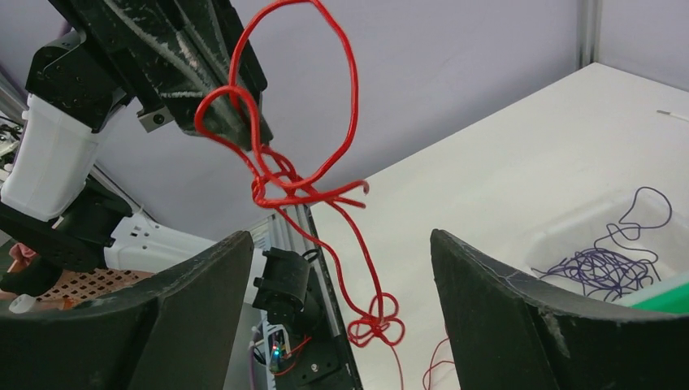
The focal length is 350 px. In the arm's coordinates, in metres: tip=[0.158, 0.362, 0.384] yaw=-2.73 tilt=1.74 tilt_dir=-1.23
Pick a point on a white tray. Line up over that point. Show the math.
White tray: pixel (569, 236)
Where the gripper would land: below the picture
Error right in the picture ≈ 0.187 m
Error up in the picture ≈ 0.200 m
Picture right, in the arm's axes = (cos(yaw), sin(yaw)) = (cos(-2.73), sin(-2.73)) = (-0.916, -0.400)
Picture up, in the arm's axes = (-sin(yaw), cos(yaw)) = (0.400, -0.916)
Move = error right · picture right + error up · picture up = 0.187 · (-0.916, -0.400) + 0.200 · (0.400, -0.916) = (-0.091, -0.258) m
Goal = tip + move = (0.158, 0.362) + (-0.091, -0.258) = (0.067, 0.104) m
Distance to move = √((-0.091)² + (-0.258)²) = 0.274 m
Lined up before the move (within 0.02 m)? 0.274 ≥ 0.02, so no
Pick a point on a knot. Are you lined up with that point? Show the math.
Knot: pixel (379, 324)
Where the gripper would land: below the picture
Error right in the picture ≈ -0.088 m
Error up in the picture ≈ 0.169 m
Picture right, in the arm's axes = (cos(yaw), sin(yaw)) = (cos(-2.73), sin(-2.73)) = (-0.916, -0.400)
Picture up, in the arm's axes = (-sin(yaw), cos(yaw)) = (0.400, -0.916)
Move = error right · picture right + error up · picture up = -0.088 · (-0.916, -0.400) + 0.169 · (0.400, -0.916) = (0.148, -0.120) m
Goal = tip + move = (0.158, 0.362) + (0.148, -0.120) = (0.306, 0.242) m
Distance to move = √(0.148² + (-0.120)²) = 0.191 m
Lined up (within 0.02 m)? 0.191 ≥ 0.02, so no
